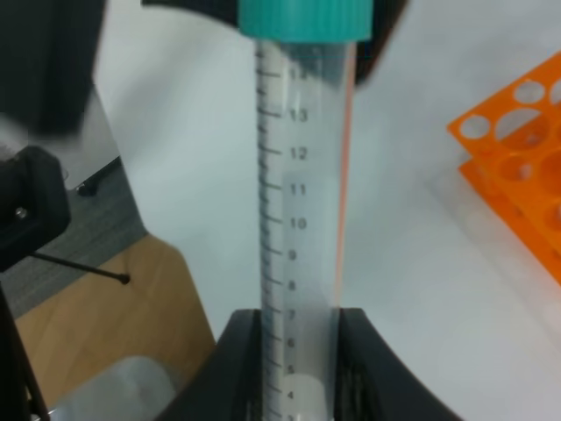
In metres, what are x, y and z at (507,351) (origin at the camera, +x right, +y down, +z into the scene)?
(0.046, 0.028, 0.108)

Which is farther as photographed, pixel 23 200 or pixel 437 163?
pixel 23 200

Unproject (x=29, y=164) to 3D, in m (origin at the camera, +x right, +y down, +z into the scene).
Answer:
(-0.214, -0.043, 0.457)

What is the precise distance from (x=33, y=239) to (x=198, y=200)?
0.135 m

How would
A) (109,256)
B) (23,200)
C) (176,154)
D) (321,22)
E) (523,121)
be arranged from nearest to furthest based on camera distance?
(321,22)
(523,121)
(23,200)
(176,154)
(109,256)

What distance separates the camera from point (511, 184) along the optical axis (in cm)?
29.4

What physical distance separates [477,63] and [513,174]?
5.38 inches

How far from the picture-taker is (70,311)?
137.0 cm

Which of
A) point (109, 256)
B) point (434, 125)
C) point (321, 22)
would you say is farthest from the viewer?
point (109, 256)

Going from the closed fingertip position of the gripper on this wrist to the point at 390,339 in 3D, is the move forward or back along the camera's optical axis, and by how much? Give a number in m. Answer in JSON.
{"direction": "forward", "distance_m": 0.219}

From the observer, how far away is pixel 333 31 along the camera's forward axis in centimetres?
7.8

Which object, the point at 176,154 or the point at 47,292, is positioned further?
the point at 47,292

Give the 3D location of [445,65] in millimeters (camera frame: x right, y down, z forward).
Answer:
(130, -116, 414)

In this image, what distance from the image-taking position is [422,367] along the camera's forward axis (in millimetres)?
323

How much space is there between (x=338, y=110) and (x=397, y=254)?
287mm

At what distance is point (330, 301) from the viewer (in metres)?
0.099

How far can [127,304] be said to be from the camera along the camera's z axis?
130.5 cm

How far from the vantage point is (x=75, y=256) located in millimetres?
1480

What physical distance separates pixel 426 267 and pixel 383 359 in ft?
0.908

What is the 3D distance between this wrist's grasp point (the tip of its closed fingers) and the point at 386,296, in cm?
24.3

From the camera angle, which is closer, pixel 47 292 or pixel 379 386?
pixel 379 386

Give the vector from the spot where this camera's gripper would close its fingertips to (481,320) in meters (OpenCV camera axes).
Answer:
(0.118, 0.034, 0.203)

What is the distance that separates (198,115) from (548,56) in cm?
29.6

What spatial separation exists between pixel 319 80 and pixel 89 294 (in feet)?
4.581

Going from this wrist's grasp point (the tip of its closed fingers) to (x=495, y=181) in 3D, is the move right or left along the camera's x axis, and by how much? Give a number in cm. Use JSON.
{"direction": "right", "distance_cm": 11.6}

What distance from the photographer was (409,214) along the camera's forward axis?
0.371m

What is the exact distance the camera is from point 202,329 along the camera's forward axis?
1174mm
